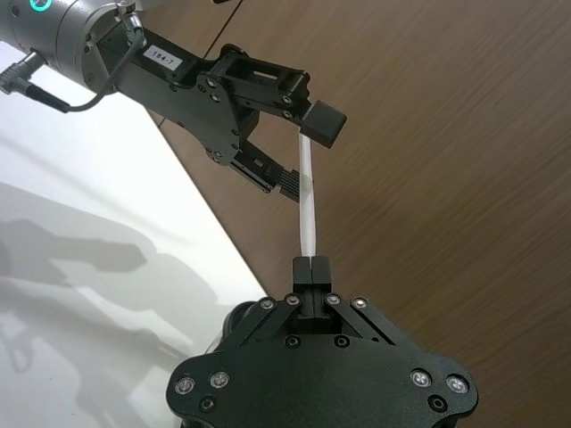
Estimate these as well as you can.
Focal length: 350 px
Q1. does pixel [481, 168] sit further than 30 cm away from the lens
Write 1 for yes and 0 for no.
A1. 1

